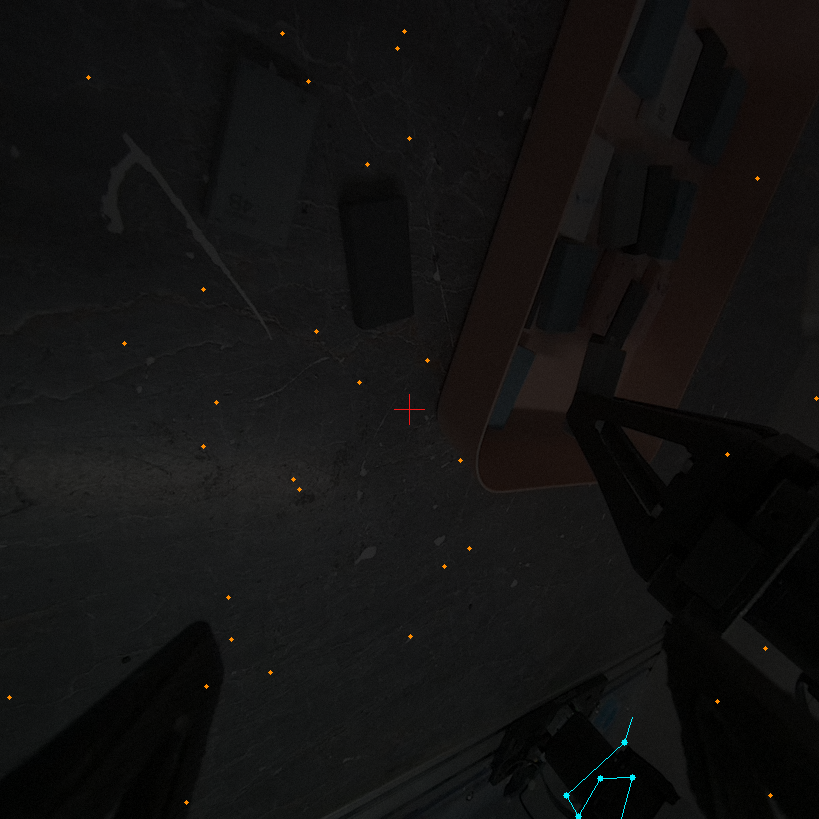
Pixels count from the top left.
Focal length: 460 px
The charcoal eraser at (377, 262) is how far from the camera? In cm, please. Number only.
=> 17.6
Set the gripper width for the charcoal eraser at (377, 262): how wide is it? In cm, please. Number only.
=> 2.5
